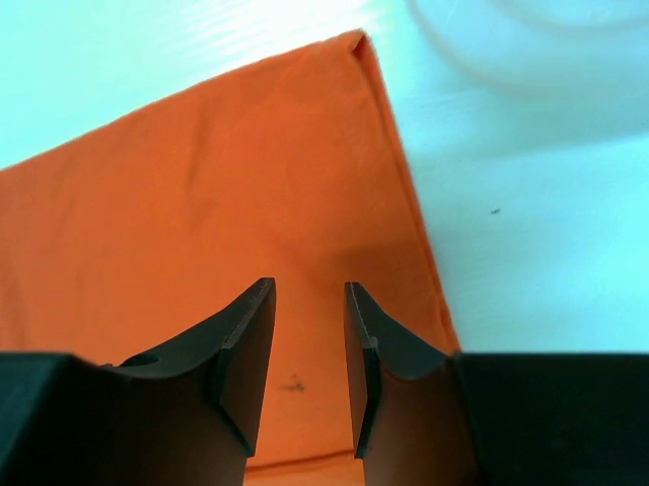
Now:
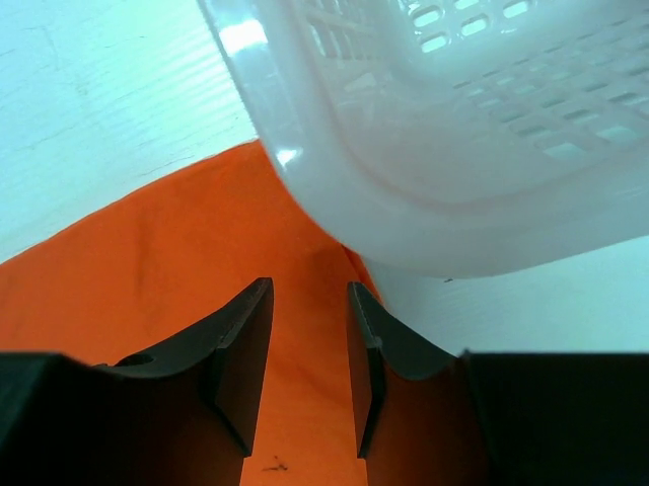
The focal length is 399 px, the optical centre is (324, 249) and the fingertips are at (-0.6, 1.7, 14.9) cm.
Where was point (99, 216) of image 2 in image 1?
[163, 104]
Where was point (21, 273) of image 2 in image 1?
[81, 155]
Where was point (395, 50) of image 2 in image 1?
out of view
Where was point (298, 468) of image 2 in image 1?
[314, 389]
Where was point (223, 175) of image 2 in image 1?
[289, 74]
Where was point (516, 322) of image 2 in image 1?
[567, 261]
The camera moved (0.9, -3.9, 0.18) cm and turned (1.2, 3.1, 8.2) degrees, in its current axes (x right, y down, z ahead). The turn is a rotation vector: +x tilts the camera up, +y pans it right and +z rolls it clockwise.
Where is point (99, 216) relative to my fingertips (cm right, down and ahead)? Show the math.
Same point in image 1: (163, 104)
Lens distortion: small
Corrected for the turn = (163, 104) rotated by (-1.2, -3.1, -8.2) degrees = (120, 136)
Shift in y = 136 − 216 = -80 px
Pixels from centre = 136 − 249 = -113 px
Depth = (focal length × move down − pixels from centre × move ahead) / shift = (399 × (-3.9) − (-113) × 0.18) / (-80) = (-1556.1 − (-20.34)) / (-80) = -1535.76 / (-80) = 19.2 cm
Right of the camera ≈ -11.0 cm
Down from the camera ≈ -1.6 cm
From the fingertips = (right, down, depth) − fingertips = (-11.0, -1.6, 19.2) − (-0.6, 1.7, 14.9) = (-10.4, -3.3, 4.3) cm
Would closing now pinch that exact spot? no
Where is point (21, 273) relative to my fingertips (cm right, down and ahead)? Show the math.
Same point in image 1: (81, 155)
Lens distortion: small
Corrected for the turn = (81, 155) rotated by (-1.2, -3.1, -8.2) degrees = (41, 199)
Shift in y = 199 − 273 = -74 px
Pixels from centre = 199 − 249 = -50 px
Depth = (focal length × move down − pixels from centre × move ahead) / shift = (399 × (-3.9) − (-50) × 0.18) / (-74) = (-1556.1 − (-9)) / (-74) = -1547.1 / (-74) = 20.9 cm
Right of the camera ≈ -16.1 cm
Down from the camera ≈ 1.3 cm
From the fingertips = (right, down, depth) − fingertips = (-16.1, 1.3, 20.9) − (-0.6, 1.7, 14.9) = (-15.5, -0.4, 6.0) cm
Would closing now pinch that exact spot? no
